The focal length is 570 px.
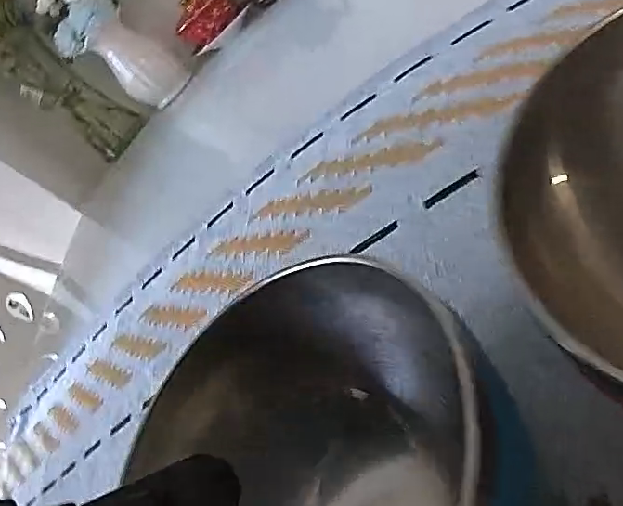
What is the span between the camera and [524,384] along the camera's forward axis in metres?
0.142

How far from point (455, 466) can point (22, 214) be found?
0.845 meters

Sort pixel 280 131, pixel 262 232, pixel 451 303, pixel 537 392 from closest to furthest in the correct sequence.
pixel 537 392
pixel 451 303
pixel 262 232
pixel 280 131

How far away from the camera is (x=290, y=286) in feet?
0.471

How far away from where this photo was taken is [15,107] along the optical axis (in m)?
0.778

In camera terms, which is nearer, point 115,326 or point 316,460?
point 316,460

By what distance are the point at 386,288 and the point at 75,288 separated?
536mm

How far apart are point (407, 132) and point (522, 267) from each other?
0.608 feet

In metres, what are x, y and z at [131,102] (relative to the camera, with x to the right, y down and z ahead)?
(-0.277, -0.240, 0.831)

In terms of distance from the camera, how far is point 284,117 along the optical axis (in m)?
0.397

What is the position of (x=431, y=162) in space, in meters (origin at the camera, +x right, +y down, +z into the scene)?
(0.049, -0.039, 0.236)

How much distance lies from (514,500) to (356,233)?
165 mm

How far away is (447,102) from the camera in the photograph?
0.258 m

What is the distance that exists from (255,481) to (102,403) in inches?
9.19

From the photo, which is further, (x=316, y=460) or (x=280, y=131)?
(x=280, y=131)

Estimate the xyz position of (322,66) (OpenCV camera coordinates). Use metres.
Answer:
(0.004, -0.140, 0.413)

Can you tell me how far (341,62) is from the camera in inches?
15.31

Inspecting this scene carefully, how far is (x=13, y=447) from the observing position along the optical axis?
0.477 m

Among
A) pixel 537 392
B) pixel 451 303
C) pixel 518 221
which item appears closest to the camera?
pixel 518 221

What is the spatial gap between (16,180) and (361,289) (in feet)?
2.615

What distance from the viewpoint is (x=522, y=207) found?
0.100 m

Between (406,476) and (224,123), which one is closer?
(406,476)

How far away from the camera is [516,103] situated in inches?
8.70
